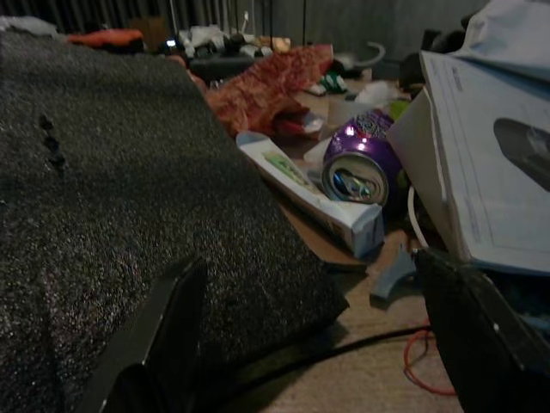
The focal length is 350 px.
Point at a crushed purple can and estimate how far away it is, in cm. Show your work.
Pixel: (361, 165)
Endpoints: (327, 148), (400, 164)
Size in pixels = sqrt((400 - 327)**2 + (164 - 148)**2) = 75 px
Actual size ~ 5.3 cm
Distance = focal length * actual size / size in pixels = 350 * 5.3 / 75 = 24.7 cm
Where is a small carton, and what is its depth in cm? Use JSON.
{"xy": [314, 194], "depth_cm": 22.7}
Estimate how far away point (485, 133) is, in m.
0.183
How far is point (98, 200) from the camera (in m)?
0.159
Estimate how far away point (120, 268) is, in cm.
13.9
